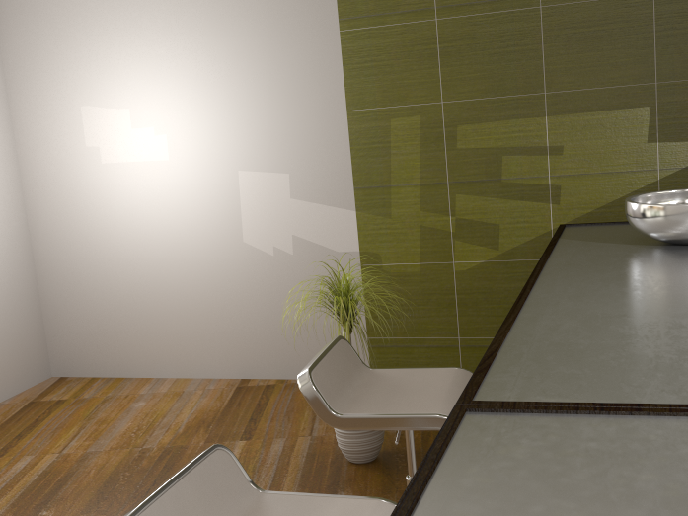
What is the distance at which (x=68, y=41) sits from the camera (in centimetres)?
513

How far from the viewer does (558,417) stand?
3.28ft

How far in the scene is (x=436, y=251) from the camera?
15.3 feet

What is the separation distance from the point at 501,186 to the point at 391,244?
26.5 inches

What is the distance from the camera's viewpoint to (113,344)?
17.8ft

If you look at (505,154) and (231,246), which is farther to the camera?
(231,246)

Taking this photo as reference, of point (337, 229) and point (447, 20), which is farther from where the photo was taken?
point (337, 229)

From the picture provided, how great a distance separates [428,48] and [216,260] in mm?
1713

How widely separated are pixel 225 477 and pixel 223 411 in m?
2.92

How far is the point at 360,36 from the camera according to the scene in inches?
180

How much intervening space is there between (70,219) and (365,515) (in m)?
4.14

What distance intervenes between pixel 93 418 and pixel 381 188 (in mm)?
1978

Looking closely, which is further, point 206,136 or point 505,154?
point 206,136

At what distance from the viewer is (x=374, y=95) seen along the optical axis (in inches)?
181

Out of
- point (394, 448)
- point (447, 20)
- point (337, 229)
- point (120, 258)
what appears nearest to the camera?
point (394, 448)

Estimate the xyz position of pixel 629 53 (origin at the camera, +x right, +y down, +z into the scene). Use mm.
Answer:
(1365, -978, 4175)

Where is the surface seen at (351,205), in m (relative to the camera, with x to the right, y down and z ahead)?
(0.04, -0.28, 4.76)

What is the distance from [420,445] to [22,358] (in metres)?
2.74

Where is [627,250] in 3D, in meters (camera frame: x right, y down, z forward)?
(0.65, -0.02, 1.98)

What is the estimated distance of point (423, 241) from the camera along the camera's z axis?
4.67m

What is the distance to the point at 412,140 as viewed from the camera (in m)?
4.59

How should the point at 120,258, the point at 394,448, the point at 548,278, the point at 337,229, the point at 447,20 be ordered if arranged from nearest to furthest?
the point at 548,278 < the point at 394,448 < the point at 447,20 < the point at 337,229 < the point at 120,258

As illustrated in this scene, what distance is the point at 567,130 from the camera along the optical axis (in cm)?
433
